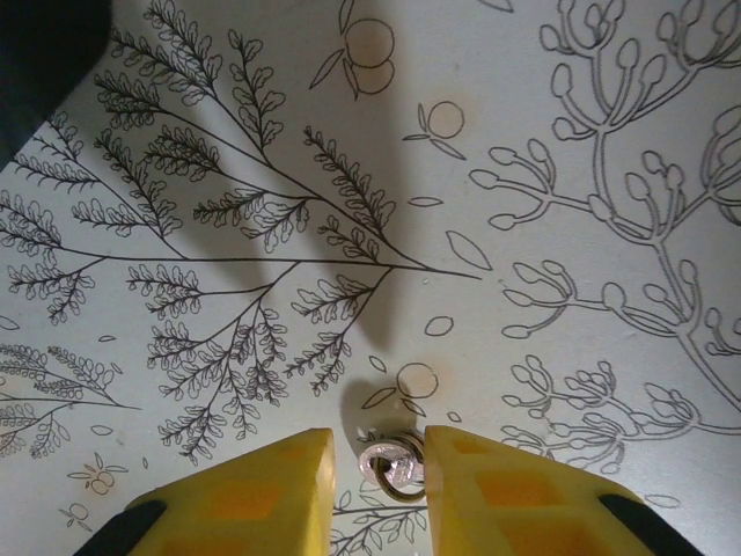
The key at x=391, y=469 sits 106 millimeters from the camera.
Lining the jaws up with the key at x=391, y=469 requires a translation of 3 millimeters to the right and 14 millimeters down.
